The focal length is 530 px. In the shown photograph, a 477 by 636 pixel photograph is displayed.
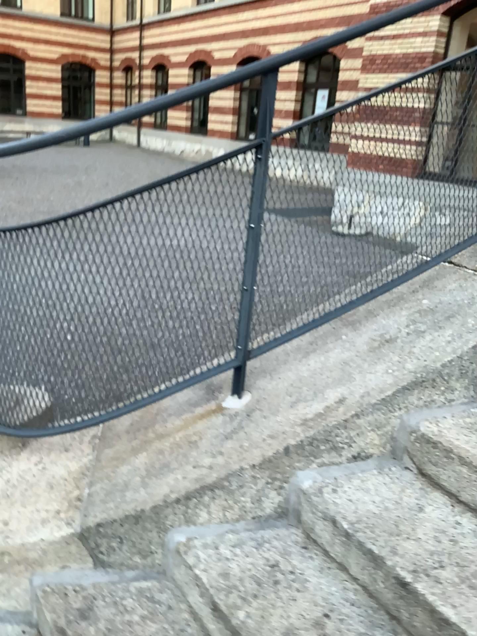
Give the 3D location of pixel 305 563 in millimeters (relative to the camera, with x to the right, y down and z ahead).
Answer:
(171, 637, 1343)

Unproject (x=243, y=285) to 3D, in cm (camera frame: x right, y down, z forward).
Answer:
(2, -8, 158)

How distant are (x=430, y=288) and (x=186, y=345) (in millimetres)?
892

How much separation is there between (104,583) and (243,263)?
3.12ft

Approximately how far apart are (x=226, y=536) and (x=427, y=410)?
0.69 meters

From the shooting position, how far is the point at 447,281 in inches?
75.1

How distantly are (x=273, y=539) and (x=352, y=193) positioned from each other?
3.31 ft

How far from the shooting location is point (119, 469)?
1.55 m

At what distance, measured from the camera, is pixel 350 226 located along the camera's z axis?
163 cm

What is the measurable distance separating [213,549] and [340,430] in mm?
468

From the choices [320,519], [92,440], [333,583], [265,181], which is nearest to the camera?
[333,583]

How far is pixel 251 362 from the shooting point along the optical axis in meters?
1.83

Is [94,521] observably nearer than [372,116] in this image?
Yes

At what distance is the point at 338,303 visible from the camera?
1.76m

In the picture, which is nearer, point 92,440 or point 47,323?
point 47,323

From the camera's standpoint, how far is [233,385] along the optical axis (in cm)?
174

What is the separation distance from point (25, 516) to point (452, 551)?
112 centimetres

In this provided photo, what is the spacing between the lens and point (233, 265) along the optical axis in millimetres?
1563

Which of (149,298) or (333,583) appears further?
(149,298)

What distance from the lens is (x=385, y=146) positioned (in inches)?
62.5

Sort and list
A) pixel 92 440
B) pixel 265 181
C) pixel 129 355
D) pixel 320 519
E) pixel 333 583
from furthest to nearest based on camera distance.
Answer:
pixel 92 440, pixel 129 355, pixel 265 181, pixel 320 519, pixel 333 583

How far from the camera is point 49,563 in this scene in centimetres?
142

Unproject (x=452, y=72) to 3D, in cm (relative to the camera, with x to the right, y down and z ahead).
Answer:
(64, -71, 158)
